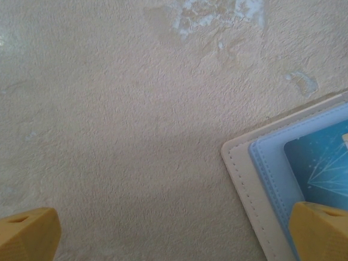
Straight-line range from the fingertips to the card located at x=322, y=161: 6.6cm.
